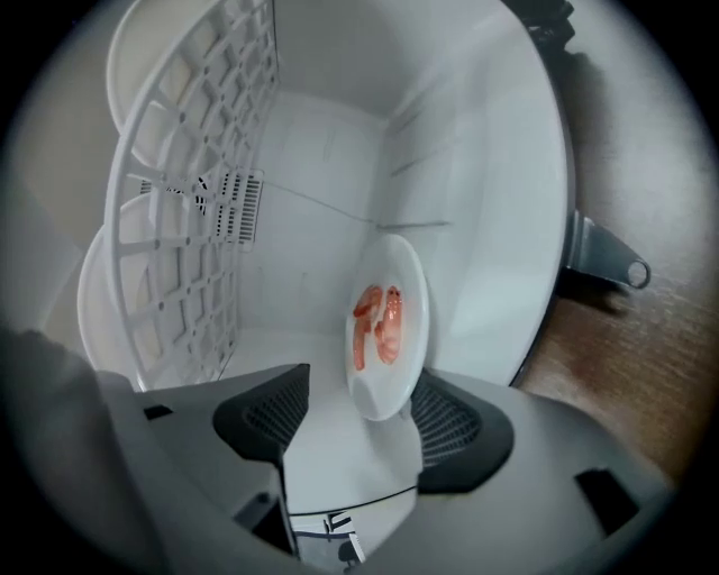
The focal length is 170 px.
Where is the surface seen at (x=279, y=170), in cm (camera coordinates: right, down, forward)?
(-10.0, -14.4, 17.8)

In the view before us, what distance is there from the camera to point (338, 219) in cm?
21.5

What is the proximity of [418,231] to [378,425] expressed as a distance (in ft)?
0.560

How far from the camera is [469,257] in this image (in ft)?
0.262

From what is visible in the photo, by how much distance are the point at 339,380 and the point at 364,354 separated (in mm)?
93

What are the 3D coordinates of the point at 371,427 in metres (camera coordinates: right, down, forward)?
(0.012, 0.134, 0.131)

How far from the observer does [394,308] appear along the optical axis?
101 millimetres

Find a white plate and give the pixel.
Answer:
(389, 327)

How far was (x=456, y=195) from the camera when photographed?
8.9 centimetres

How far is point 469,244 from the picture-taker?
0.263ft

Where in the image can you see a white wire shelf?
[185, 192]

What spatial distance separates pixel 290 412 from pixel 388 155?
0.261 m

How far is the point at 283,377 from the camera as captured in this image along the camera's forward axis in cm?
7.2

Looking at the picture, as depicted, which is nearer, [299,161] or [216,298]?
[216,298]

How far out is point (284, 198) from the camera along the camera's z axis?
0.191m

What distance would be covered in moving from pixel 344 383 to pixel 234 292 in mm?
181

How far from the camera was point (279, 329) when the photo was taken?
234mm

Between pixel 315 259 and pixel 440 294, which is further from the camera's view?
pixel 315 259

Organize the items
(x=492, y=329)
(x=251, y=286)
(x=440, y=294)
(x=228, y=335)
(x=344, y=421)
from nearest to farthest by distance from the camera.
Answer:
(x=492, y=329) → (x=440, y=294) → (x=344, y=421) → (x=228, y=335) → (x=251, y=286)
